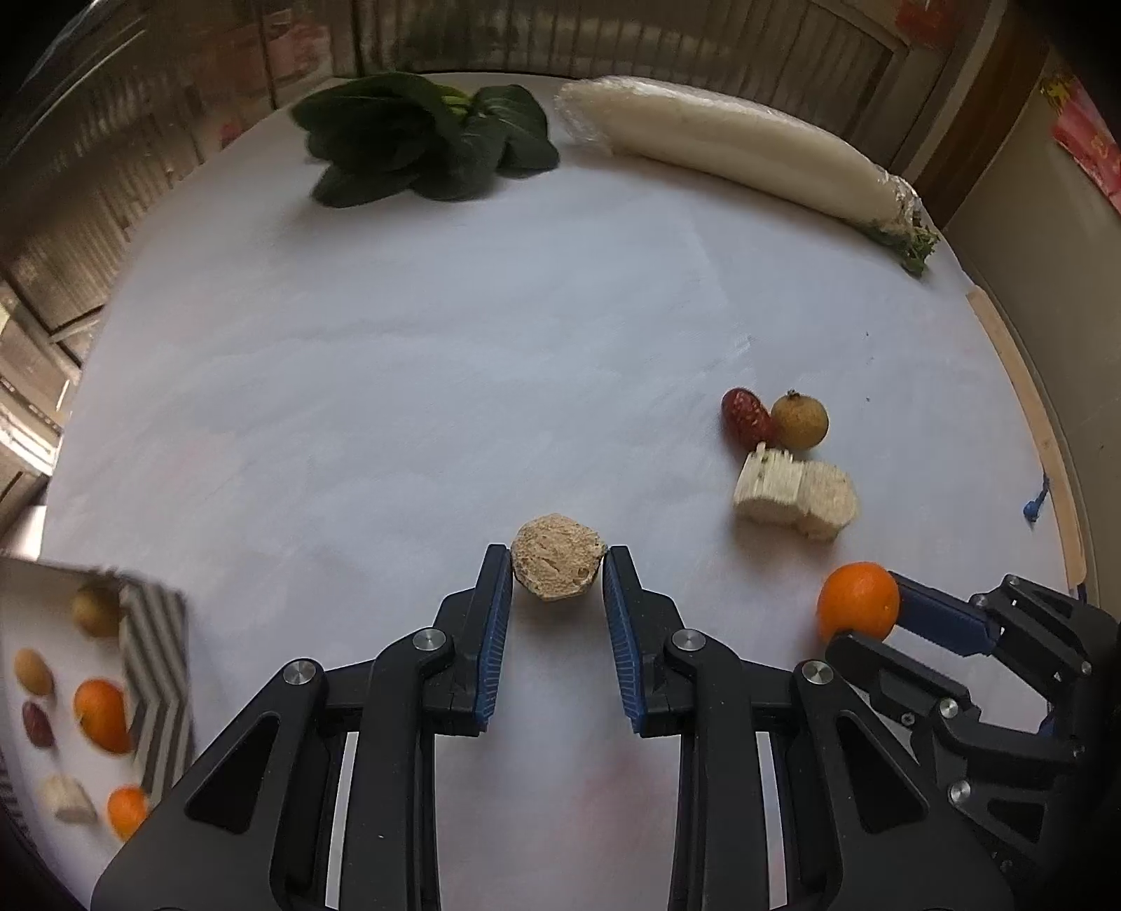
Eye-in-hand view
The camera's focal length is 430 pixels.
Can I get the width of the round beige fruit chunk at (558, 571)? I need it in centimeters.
approximately 2.5 centimetres
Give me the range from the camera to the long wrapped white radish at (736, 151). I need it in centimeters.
approximately 22.1 centimetres
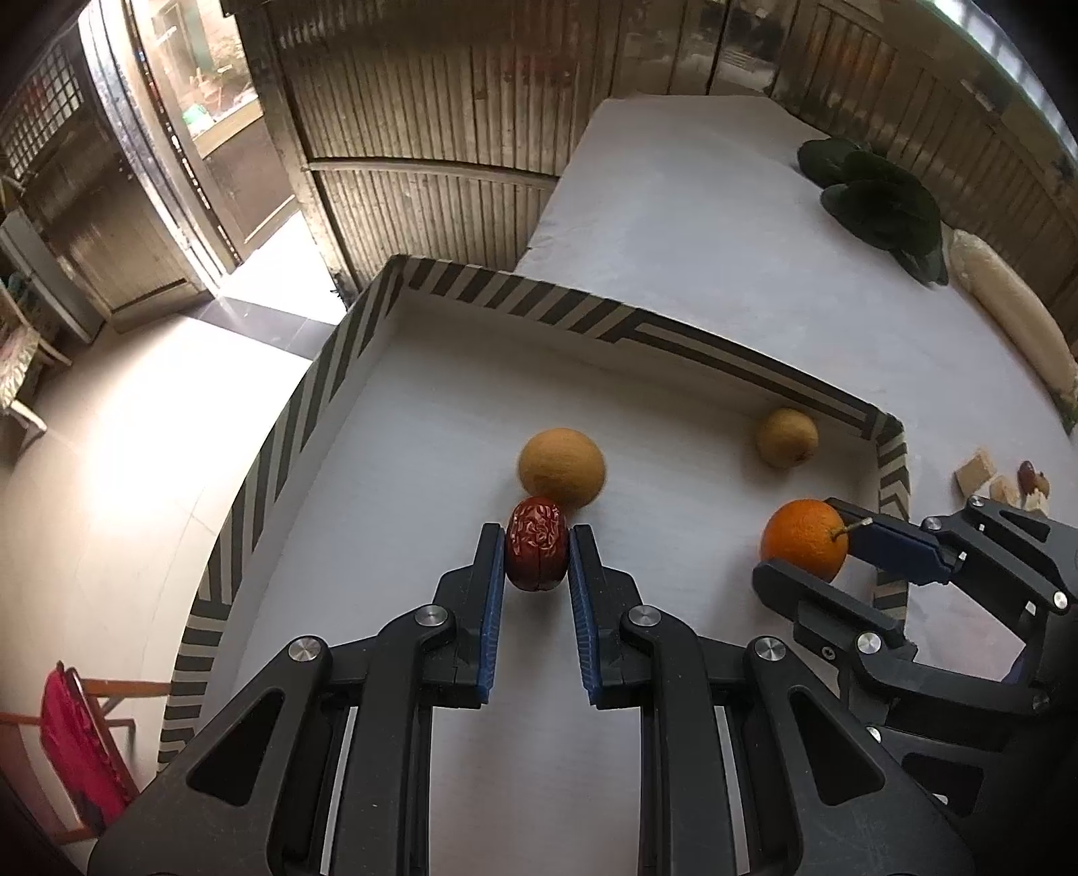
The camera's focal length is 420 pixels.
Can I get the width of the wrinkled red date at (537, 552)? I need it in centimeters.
approximately 1.8 centimetres
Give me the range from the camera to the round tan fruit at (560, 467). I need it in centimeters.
approximately 12.5 centimetres
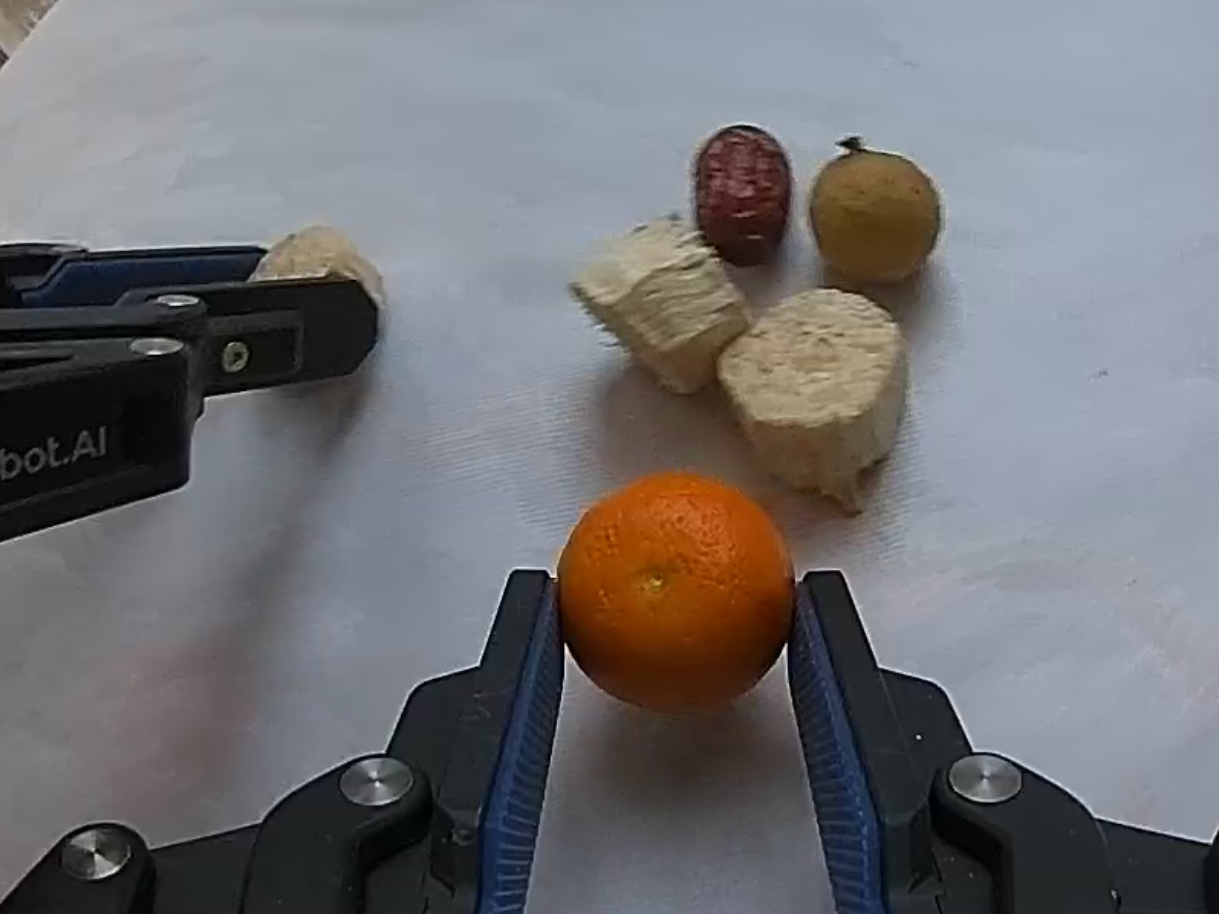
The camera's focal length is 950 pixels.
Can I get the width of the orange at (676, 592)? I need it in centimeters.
approximately 3.0 centimetres
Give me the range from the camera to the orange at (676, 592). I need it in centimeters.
approximately 10.9 centimetres
